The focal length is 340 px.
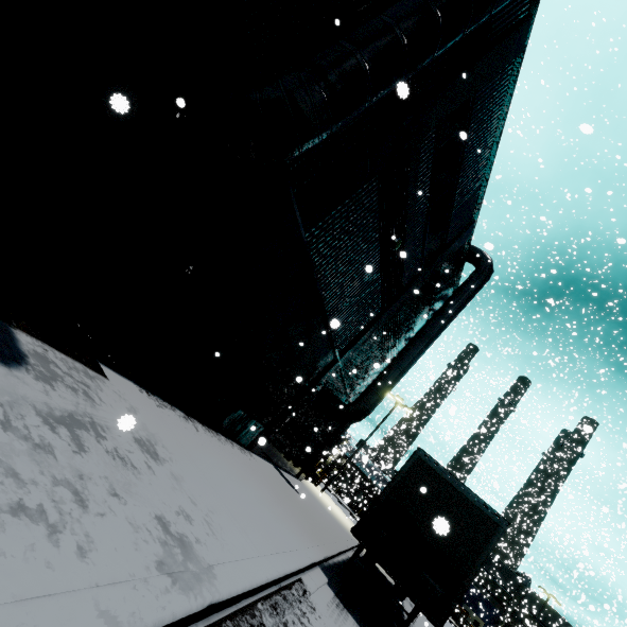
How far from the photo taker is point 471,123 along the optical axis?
11558 mm

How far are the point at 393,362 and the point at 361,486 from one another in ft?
177

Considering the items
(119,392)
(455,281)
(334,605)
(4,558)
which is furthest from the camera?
(455,281)

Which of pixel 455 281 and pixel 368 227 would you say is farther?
pixel 455 281

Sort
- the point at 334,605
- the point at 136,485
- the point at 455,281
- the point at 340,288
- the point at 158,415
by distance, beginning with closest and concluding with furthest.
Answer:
1. the point at 136,485
2. the point at 158,415
3. the point at 334,605
4. the point at 340,288
5. the point at 455,281

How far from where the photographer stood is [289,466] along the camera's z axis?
17.6 metres

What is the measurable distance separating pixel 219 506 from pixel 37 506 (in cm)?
339

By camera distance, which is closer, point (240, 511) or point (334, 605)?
point (240, 511)

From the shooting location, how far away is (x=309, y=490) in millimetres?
19615

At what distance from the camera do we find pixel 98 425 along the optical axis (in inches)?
161

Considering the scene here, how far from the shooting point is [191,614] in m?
2.84

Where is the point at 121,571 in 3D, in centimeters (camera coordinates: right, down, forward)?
(-141, 191, 251)

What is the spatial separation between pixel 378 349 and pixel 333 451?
299 inches

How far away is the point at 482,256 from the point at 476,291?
2.30 meters

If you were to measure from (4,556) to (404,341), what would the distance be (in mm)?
19736

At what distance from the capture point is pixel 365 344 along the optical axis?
15226mm

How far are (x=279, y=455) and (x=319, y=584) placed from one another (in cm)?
877

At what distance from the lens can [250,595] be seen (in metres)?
4.23

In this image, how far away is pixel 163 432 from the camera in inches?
236

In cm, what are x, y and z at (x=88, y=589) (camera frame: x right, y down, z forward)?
(-139, 172, 211)

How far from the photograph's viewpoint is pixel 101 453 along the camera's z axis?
3.64 metres

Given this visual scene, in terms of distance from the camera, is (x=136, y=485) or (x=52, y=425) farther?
(x=136, y=485)

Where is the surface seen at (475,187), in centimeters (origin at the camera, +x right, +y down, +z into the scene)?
(721, -557, 1494)
